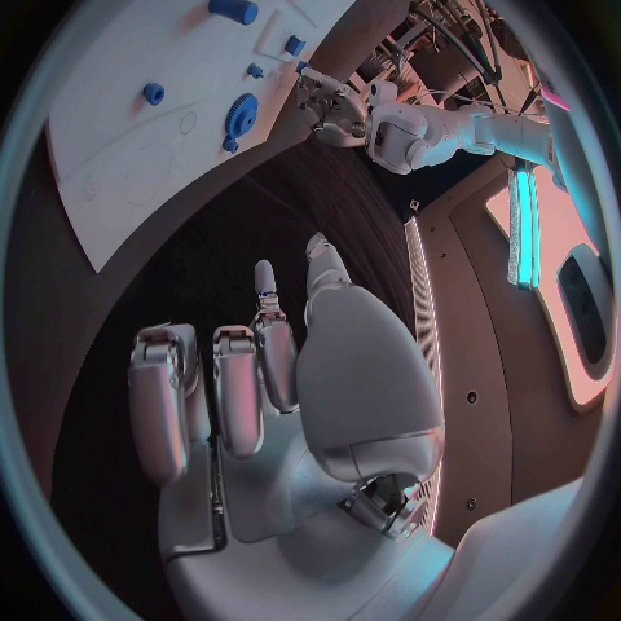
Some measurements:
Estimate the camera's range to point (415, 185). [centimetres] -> Roughly 230.6 cm.
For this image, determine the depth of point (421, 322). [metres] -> That's 1.548 m.
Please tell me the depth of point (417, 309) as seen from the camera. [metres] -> Estimated at 1.671 m.
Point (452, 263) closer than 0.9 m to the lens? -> No
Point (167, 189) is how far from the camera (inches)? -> 6.4 in, roughly.
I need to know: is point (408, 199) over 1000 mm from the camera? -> Yes
